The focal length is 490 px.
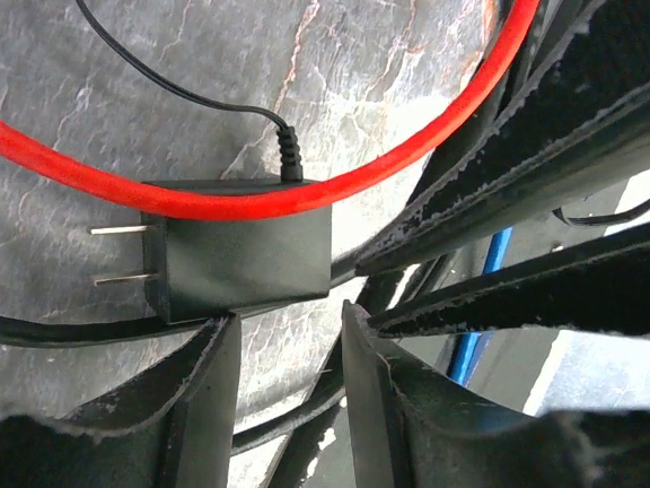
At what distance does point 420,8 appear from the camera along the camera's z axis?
175mm

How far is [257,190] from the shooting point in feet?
0.43

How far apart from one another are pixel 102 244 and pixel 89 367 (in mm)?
36

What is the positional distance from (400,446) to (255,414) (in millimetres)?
114

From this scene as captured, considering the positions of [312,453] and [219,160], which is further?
[312,453]

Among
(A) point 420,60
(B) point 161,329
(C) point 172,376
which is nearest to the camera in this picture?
(C) point 172,376

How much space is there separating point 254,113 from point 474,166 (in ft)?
0.31

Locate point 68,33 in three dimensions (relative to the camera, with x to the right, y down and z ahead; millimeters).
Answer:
(-64, -52, 118)

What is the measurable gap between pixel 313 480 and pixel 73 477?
16.5 centimetres

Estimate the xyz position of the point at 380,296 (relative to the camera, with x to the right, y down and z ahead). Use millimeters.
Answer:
(21, 20, 190)

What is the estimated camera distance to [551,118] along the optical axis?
5.9cm

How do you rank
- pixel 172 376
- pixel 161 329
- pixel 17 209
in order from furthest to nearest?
pixel 161 329 → pixel 17 209 → pixel 172 376

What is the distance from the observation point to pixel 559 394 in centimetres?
27.0

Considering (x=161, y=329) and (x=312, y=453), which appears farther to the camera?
(x=312, y=453)

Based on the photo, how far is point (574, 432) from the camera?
0.112ft

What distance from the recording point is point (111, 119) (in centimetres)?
12.6

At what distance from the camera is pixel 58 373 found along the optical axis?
13.0cm

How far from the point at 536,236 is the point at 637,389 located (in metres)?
0.17

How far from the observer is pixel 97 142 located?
126 mm

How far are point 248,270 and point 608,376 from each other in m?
0.26

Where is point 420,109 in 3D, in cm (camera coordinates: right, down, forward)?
(3.5, -5.0, 18.3)

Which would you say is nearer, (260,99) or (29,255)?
(29,255)

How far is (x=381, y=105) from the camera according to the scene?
0.17 metres
